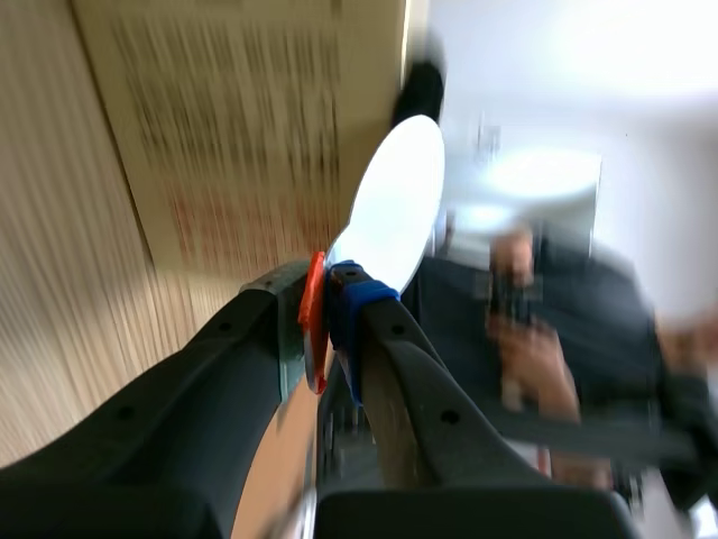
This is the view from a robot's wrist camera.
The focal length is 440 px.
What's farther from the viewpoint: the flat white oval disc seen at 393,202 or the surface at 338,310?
flat white oval disc seen at 393,202
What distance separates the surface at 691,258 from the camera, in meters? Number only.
2.477
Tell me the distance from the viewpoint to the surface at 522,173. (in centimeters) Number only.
268.5
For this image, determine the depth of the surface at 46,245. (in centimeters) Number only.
14.3
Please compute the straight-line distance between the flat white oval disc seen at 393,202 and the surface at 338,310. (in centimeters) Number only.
7.6
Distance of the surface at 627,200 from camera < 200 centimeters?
no
